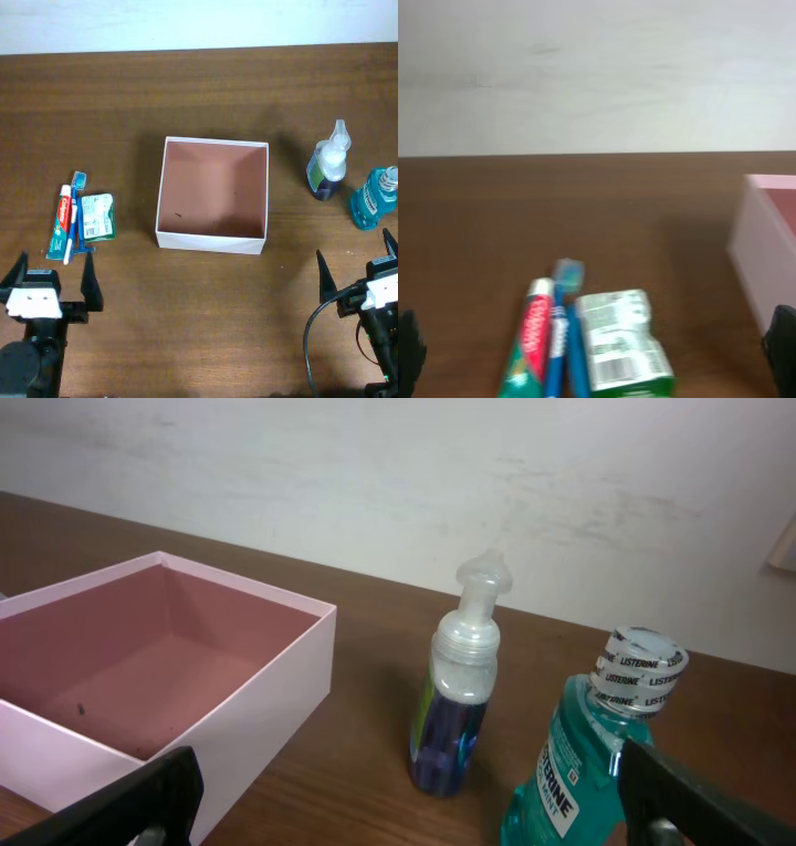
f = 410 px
Are my fingertips within 7.6 inches of the mouthwash bottle at pixel (x=597, y=759)?
Answer: yes
